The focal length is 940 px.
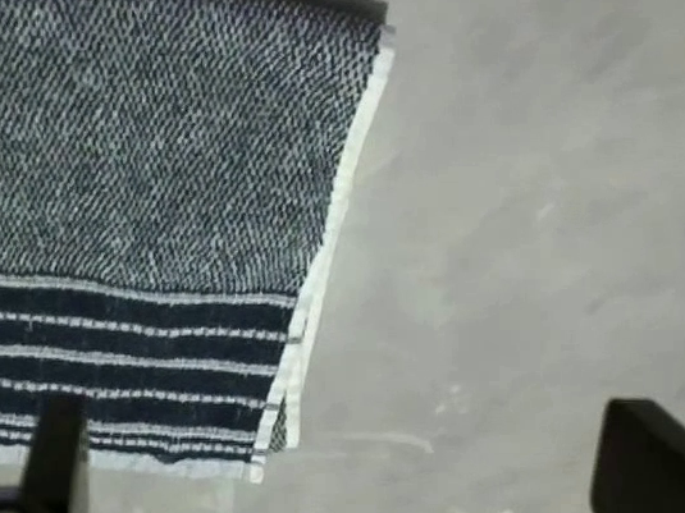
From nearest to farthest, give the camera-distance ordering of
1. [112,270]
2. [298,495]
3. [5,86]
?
[5,86], [112,270], [298,495]

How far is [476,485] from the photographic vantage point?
22.07 inches

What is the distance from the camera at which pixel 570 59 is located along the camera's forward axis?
427 millimetres

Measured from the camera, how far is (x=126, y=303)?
1.382ft

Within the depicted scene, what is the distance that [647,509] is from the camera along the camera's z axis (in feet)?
0.50

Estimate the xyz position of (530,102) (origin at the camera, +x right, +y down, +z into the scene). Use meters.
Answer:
(0.079, -0.066, 0.434)

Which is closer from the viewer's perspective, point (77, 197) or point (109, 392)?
point (77, 197)

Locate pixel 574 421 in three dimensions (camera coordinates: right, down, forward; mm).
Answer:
(126, 93, 546)

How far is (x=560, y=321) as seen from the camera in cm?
50.5

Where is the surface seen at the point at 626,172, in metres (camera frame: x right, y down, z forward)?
(0.127, -0.037, 0.464)

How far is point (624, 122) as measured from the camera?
450mm

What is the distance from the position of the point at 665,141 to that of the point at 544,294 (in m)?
0.09

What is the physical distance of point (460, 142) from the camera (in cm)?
43.7

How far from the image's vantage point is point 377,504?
553 millimetres

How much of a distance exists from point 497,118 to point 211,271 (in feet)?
0.46

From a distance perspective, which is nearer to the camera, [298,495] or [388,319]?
[388,319]

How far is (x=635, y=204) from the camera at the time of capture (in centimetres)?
47.5

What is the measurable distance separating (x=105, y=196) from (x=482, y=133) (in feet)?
0.55

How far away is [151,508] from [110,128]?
0.24 meters

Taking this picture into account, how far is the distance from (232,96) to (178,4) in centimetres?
4.4

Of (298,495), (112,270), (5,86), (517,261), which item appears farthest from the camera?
(298,495)

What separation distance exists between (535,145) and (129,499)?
0.28 metres

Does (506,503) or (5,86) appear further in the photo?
(506,503)
